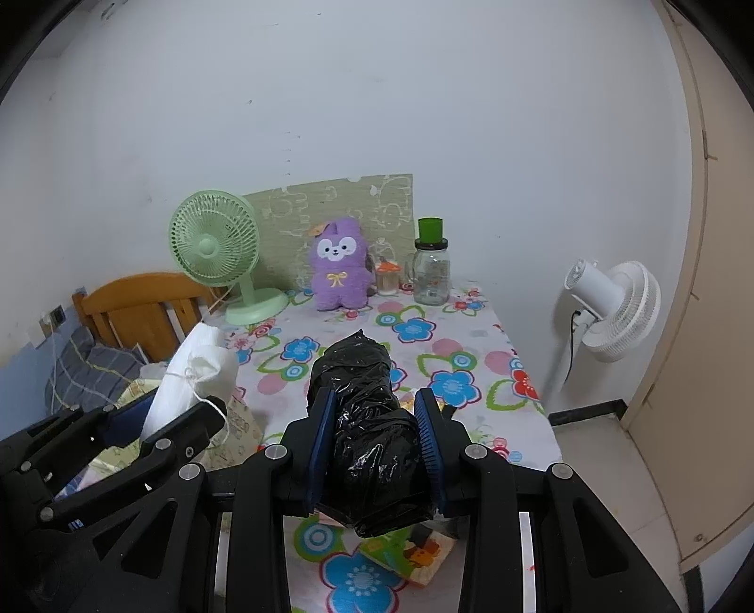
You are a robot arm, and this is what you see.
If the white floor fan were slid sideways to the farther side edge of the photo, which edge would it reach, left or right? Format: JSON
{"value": "left"}

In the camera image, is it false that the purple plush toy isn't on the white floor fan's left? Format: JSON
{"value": "yes"}

